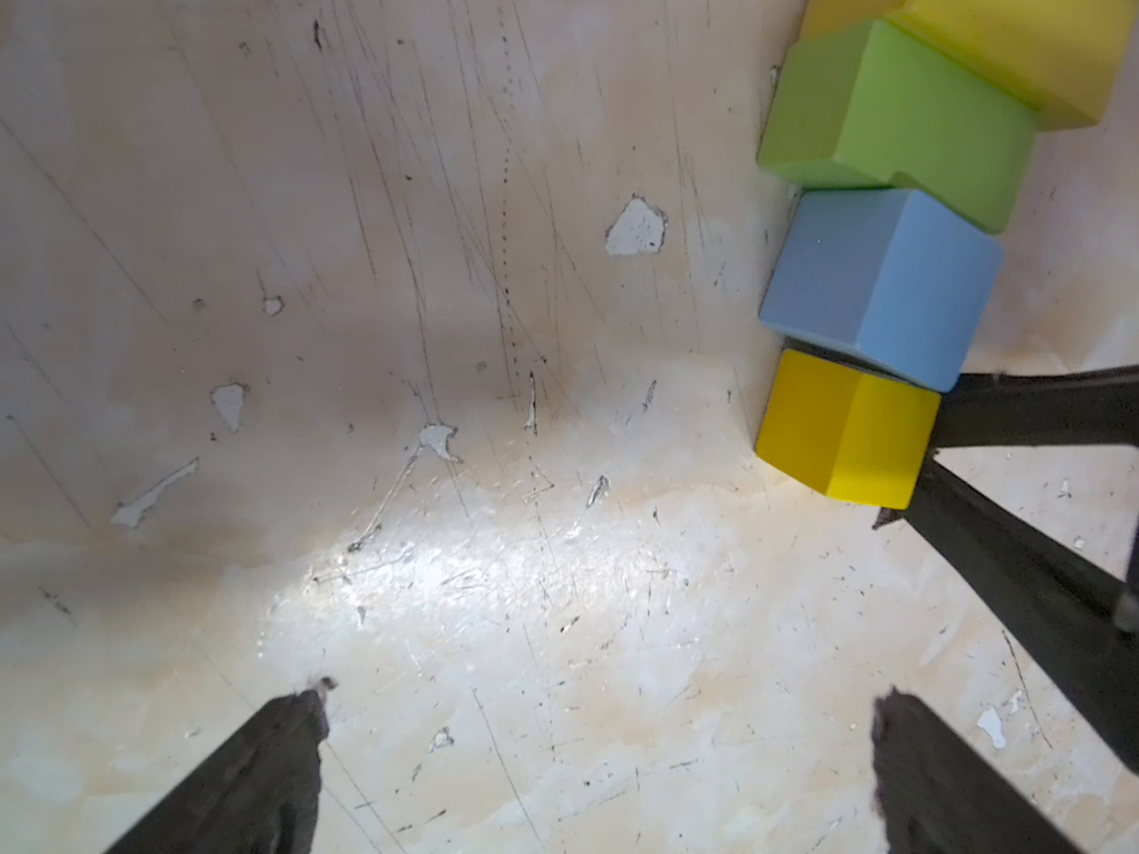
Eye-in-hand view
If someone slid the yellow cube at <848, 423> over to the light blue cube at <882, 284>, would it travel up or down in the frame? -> up
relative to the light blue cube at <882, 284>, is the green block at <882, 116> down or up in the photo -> up
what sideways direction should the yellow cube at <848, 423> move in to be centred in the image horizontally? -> left
